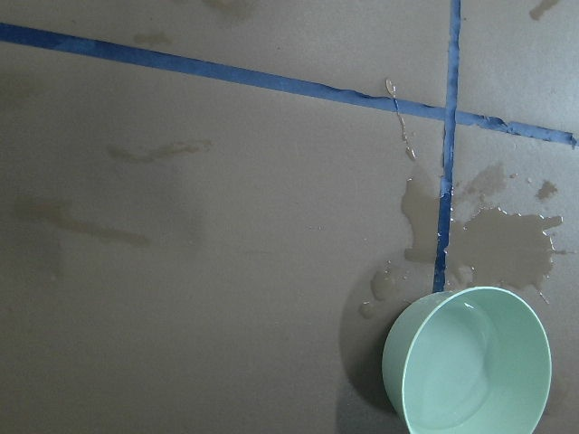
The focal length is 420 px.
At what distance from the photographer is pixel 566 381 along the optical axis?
1.157 ft

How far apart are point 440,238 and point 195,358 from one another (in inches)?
7.61

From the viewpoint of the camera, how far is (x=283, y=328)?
27.8 centimetres

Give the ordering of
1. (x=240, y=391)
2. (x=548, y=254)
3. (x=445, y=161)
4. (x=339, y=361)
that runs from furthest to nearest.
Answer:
(x=548, y=254) > (x=445, y=161) > (x=339, y=361) > (x=240, y=391)

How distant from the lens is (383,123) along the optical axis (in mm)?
301

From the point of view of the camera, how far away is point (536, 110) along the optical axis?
34.4 cm

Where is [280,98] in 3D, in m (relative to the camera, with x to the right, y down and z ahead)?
(-0.007, -0.080, 0.278)

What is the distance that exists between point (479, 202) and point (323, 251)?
13.5 cm

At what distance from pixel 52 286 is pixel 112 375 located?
0.063 meters

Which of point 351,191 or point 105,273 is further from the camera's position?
point 351,191

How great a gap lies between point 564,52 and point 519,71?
53mm

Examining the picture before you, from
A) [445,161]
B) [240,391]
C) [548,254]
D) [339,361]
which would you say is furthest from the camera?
[548,254]

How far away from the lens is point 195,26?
0.858 ft

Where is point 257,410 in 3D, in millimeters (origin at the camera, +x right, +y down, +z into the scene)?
(-21, 124, 272)

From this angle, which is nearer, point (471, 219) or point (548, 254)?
point (471, 219)

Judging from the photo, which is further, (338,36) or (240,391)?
(338,36)

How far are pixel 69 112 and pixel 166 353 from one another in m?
0.152

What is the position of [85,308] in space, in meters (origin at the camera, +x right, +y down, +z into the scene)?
(-0.118, 0.051, 0.242)

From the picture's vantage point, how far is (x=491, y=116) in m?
0.330

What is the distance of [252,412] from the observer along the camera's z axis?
0.272 meters

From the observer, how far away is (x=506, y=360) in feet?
1.021

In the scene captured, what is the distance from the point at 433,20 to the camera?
1.032 feet

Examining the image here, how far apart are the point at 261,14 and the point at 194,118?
83 millimetres
